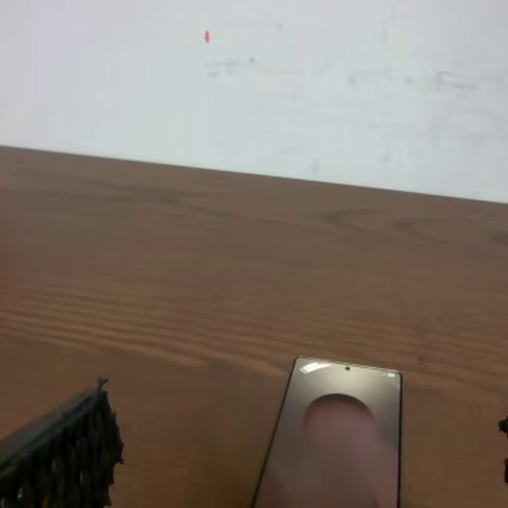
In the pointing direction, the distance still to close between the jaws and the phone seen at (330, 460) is 0.117 m.
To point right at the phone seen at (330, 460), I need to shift 0.006 m right and 0.155 m down.
